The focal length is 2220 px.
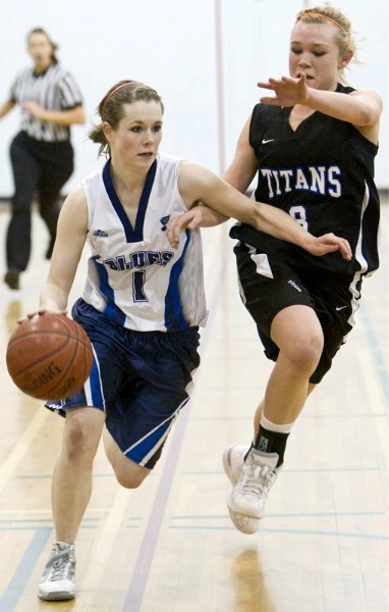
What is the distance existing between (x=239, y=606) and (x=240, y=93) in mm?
23761

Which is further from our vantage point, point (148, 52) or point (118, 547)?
point (148, 52)

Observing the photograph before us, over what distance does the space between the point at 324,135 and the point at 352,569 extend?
59.7 inches

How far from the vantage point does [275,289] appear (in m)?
7.72

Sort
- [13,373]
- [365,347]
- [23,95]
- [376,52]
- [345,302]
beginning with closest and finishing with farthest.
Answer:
[13,373]
[345,302]
[365,347]
[23,95]
[376,52]

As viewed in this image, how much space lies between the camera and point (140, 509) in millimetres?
8875

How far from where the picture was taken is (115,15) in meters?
30.1

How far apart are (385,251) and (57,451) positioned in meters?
12.1

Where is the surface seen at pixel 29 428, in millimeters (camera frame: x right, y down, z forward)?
(-832, 617, 11156)

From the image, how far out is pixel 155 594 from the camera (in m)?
7.33

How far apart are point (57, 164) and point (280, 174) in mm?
11705

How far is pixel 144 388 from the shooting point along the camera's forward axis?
764cm

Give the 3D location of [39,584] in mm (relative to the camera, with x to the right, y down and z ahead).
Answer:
(-511, 916, 7297)

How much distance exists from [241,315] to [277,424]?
870cm

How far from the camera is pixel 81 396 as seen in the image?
7.08 meters

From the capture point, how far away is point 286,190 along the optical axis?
7.85m

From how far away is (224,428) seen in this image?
1102 centimetres

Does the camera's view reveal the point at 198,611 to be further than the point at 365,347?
No

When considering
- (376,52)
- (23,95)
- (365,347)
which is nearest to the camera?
(365,347)

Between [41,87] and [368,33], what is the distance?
11.1m

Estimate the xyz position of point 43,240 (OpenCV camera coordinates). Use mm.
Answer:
(-1723, -748, 25266)

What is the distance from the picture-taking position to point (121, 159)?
7445 millimetres
